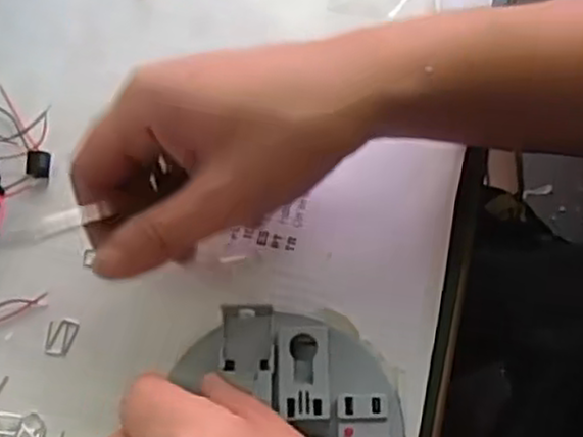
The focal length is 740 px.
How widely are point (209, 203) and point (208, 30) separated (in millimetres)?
153

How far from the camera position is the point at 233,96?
0.267m

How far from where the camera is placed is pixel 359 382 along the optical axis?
1.007 feet

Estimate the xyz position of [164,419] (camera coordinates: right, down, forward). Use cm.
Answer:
(-3.8, 6.1, 22.3)

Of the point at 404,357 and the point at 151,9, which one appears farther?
the point at 151,9

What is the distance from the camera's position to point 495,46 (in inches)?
11.33

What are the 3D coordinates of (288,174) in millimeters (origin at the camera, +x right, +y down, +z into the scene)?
(-1, -16, 271)

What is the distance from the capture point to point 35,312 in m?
0.339

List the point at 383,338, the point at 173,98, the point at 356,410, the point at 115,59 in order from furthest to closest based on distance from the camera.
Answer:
the point at 115,59 → the point at 383,338 → the point at 356,410 → the point at 173,98

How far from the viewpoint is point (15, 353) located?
331 millimetres

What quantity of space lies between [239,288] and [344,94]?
4.60 inches

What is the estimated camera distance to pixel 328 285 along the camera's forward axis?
345 millimetres

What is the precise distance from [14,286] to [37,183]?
51 mm

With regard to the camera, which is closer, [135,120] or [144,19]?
[135,120]

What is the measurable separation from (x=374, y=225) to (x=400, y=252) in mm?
18

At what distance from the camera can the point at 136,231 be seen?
0.929 ft

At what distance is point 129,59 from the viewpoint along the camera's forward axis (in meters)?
0.385

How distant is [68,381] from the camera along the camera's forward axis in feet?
1.081

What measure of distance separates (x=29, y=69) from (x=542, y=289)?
32.8 centimetres

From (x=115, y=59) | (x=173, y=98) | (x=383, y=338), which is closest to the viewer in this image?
(x=173, y=98)

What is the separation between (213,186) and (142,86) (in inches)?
1.83

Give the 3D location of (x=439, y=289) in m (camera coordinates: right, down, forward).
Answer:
(0.068, 0.033, 0.340)

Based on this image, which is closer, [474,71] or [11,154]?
[474,71]
